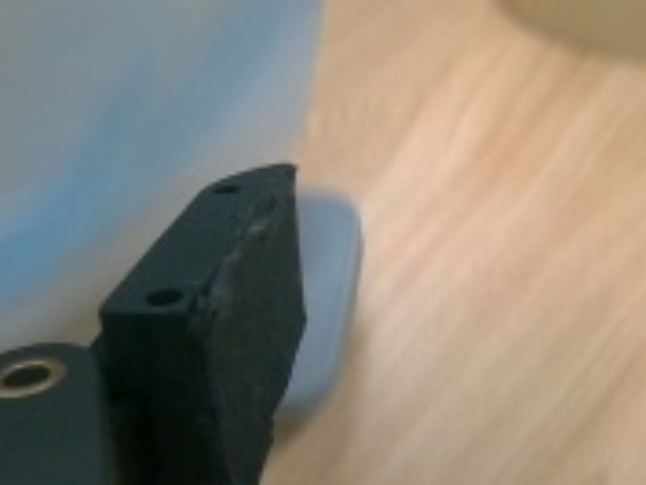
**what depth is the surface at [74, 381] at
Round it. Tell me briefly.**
The surface at [74, 381] sits 8 cm from the camera.

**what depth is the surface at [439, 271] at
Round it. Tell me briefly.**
The surface at [439, 271] sits 25 cm from the camera.

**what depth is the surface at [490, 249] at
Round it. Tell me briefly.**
The surface at [490, 249] sits 26 cm from the camera.

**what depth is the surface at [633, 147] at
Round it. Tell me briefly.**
The surface at [633, 147] sits 29 cm from the camera.

